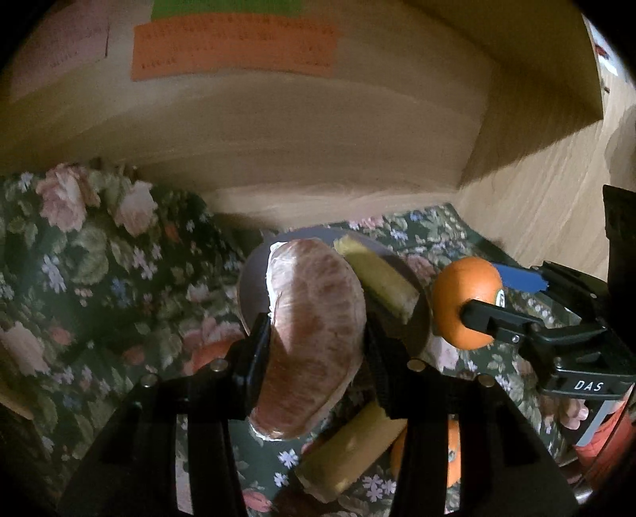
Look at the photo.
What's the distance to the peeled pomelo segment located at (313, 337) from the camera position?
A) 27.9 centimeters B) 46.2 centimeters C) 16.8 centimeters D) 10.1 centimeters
D
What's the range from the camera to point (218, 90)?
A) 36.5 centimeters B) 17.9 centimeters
B
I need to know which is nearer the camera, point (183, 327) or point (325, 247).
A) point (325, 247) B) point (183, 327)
A
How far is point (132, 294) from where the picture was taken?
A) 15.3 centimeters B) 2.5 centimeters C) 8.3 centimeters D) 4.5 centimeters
A
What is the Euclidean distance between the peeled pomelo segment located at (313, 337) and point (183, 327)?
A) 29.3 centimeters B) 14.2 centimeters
B
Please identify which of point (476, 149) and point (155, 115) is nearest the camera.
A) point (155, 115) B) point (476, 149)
A
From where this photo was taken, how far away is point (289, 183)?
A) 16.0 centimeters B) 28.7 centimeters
B
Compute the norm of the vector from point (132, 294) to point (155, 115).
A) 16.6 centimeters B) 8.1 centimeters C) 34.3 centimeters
A
